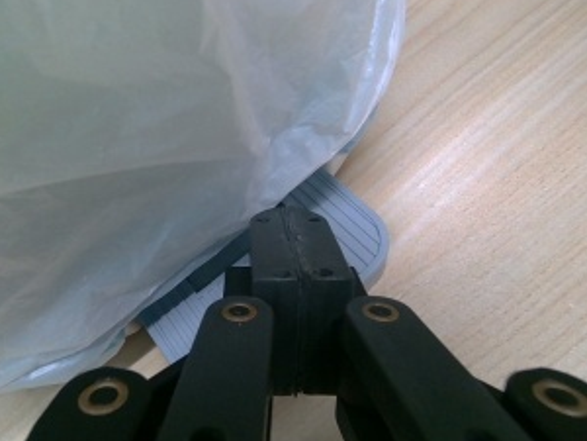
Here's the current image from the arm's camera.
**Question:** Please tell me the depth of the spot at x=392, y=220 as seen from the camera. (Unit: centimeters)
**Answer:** around 12.8 cm

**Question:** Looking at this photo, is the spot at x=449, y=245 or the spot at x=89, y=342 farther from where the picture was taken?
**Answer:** the spot at x=449, y=245

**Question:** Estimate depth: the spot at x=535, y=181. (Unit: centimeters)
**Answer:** around 12.6 cm

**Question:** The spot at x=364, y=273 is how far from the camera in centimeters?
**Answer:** around 10.4 cm

